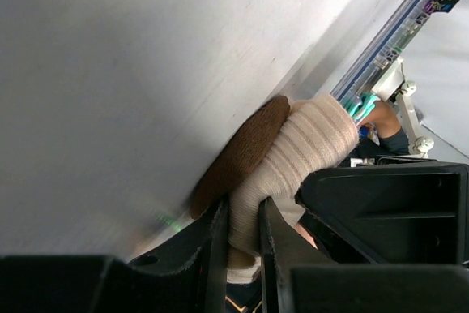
Q1. How far ahead, along the approach direction, is the cream sock from the gripper fingers?
A1. Depth-wise, along the approach, the cream sock lies in front of the fingers by 0.8 inches.

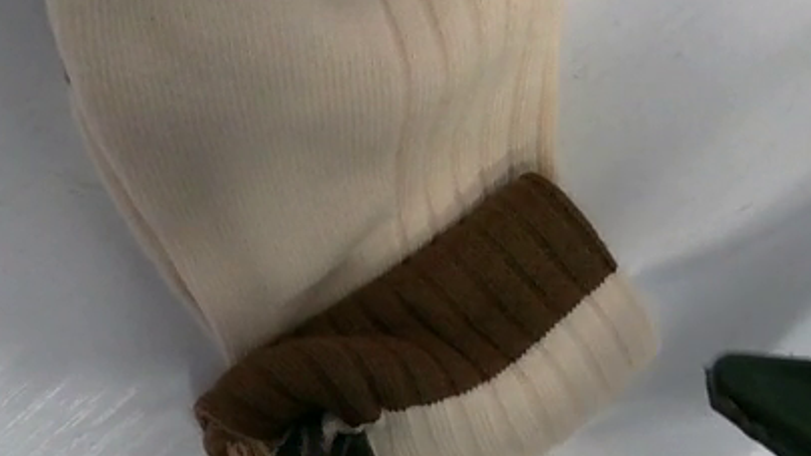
Q2. How far ahead, along the approach direction, is the cream-and-brown fabric sock seen at column 312, row 43 from the gripper fingers?
A2. Depth-wise, along the approach, the cream-and-brown fabric sock seen at column 312, row 43 lies in front of the fingers by 1.1 inches.

